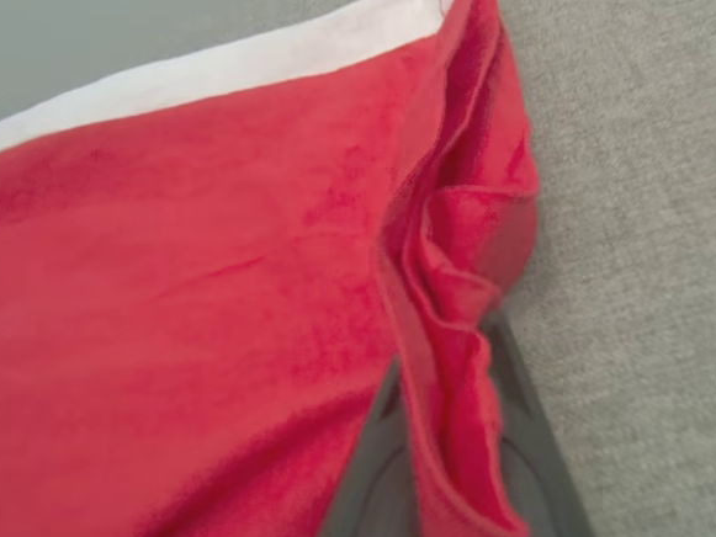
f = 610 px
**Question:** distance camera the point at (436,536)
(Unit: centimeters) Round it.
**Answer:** 7 centimeters.

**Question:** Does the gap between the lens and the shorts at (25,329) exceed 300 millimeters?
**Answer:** No.

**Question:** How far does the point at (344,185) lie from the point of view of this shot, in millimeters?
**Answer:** 129 millimeters.

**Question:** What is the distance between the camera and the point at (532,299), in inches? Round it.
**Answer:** 4 inches.

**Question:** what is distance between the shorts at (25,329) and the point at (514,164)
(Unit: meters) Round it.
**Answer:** 0.11 meters.

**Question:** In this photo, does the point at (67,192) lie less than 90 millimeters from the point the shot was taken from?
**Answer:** No.

